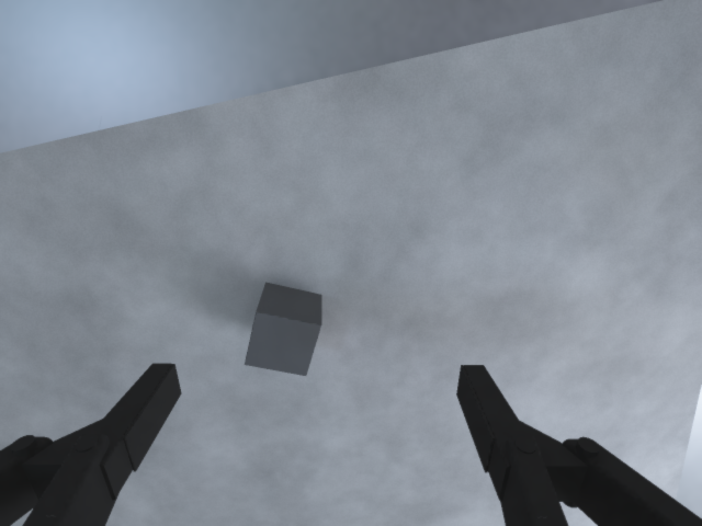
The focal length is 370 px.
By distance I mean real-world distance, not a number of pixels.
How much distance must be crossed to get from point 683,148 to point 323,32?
0.679ft

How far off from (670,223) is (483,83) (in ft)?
0.487

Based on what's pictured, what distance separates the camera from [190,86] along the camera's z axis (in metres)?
0.182

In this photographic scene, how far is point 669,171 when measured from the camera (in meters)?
0.214

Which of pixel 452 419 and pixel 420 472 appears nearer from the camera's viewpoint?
pixel 452 419

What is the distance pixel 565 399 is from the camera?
10.99 inches

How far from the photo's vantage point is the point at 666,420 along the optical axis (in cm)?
29.5

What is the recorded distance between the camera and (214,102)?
0.607ft

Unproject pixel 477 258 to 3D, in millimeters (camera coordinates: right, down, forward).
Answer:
(77, -3, 228)

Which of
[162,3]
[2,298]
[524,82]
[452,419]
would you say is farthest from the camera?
[452,419]

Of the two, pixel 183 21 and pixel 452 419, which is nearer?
pixel 183 21

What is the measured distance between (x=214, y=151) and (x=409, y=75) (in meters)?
0.106

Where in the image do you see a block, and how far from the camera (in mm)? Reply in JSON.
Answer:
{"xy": [285, 330], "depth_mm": 199}

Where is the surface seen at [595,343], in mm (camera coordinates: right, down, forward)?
(170, 56, 260)

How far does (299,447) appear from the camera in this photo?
0.281 meters

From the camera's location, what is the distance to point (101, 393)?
25.0 cm

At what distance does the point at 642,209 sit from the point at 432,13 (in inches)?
6.55

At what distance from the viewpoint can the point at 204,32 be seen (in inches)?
6.82
